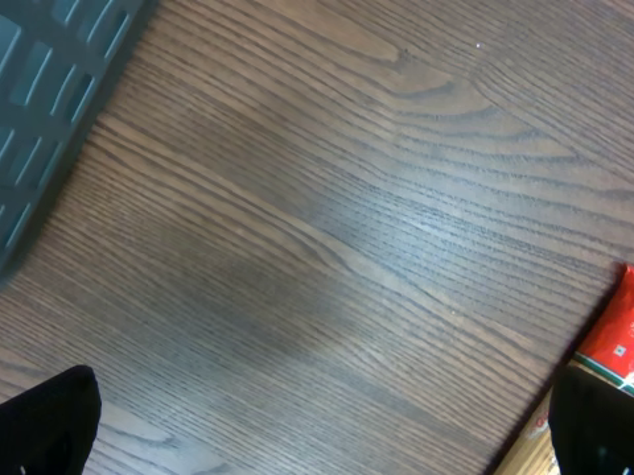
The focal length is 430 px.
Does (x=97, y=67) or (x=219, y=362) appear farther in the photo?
(x=219, y=362)

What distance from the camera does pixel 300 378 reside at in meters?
0.277

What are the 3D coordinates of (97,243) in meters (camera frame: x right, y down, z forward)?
(-0.138, 0.004, 0.268)

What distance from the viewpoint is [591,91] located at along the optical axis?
10.71 inches

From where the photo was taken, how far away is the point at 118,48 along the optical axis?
22.6cm

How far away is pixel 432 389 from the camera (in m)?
0.280

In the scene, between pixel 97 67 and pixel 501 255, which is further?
pixel 501 255

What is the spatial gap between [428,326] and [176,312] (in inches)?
6.38

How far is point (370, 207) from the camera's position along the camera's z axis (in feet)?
0.892

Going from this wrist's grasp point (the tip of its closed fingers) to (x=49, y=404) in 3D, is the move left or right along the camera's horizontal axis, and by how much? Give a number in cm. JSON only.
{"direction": "left", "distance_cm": 4.8}

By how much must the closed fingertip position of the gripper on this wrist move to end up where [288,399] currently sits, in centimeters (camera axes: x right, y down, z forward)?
(-1.8, 7.1, 18.2)

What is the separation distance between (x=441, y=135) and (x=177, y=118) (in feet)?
0.543

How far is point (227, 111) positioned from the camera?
0.874 ft

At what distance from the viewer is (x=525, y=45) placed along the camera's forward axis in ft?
0.884

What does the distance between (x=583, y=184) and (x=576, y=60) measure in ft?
0.260

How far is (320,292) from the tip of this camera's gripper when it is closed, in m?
0.179

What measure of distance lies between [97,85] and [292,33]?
11.8 centimetres

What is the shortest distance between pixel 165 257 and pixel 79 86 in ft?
0.357

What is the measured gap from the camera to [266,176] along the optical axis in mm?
269

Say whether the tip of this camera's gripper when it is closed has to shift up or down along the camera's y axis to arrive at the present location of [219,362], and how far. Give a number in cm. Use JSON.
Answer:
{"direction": "down", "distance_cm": 4.6}

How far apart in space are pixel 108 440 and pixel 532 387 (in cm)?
28.0

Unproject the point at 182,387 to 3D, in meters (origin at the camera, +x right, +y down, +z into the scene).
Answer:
(-0.086, 0.096, 0.275)

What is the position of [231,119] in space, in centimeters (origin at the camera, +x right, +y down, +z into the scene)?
(-5.3, -7.3, 26.7)

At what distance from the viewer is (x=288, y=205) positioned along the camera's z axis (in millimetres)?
271
